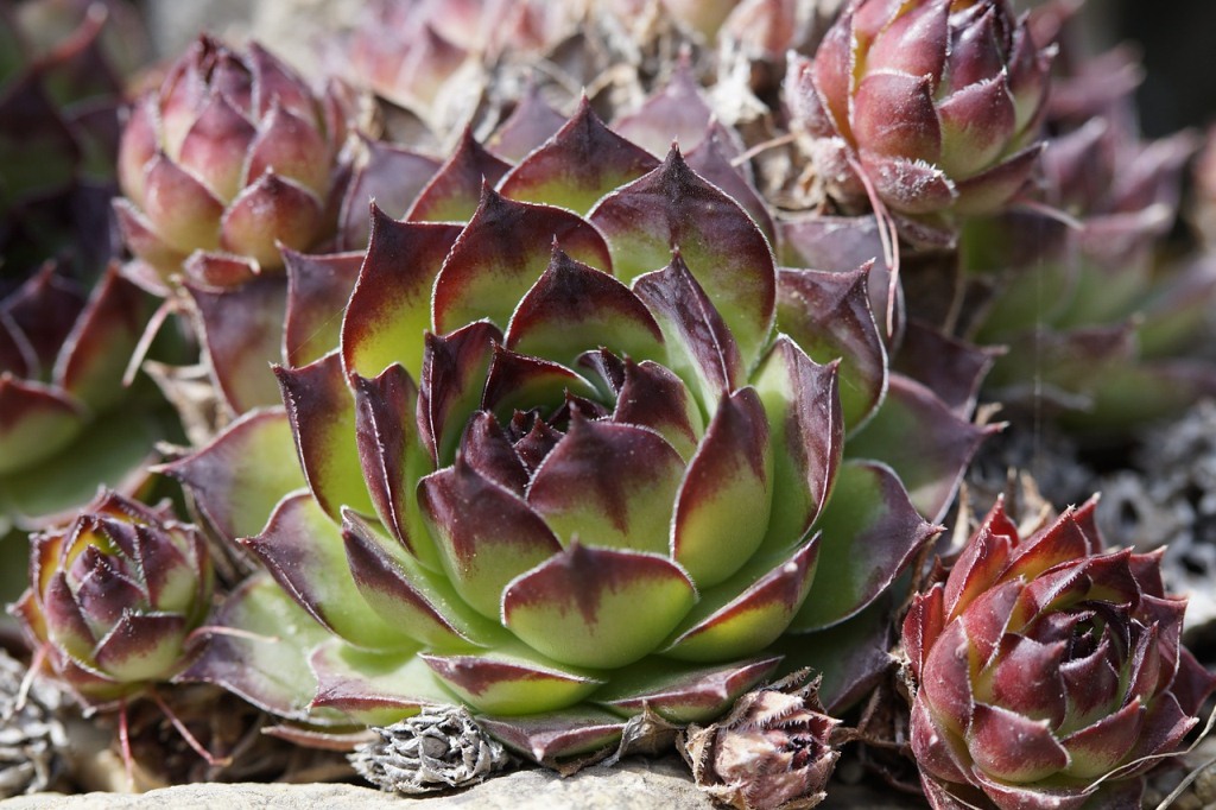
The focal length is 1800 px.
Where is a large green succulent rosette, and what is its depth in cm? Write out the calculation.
Pixel: (550, 457)
Edge pixels: (191, 670), (878, 348)
Size in pixels = √((878 − 191)² + (670 − 348)²) = 759 px
Actual size ≈ 7.4 cm
Depth = focal length × actual size / size in pixels = 1800 × 7.4 / 759 = 17.5 cm
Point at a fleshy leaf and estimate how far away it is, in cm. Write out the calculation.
Pixel: (700, 245)
Edge pixels: (626, 187), (772, 312)
Size in pixels = √((772 − 626)² + (312 − 187)²) = 192 px
Actual size ≈ 1.9 cm
Depth = focal length × actual size / size in pixels = 1800 × 1.9 / 192 = 17.8 cm
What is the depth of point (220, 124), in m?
0.199
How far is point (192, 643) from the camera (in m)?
0.190
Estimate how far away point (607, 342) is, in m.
0.181
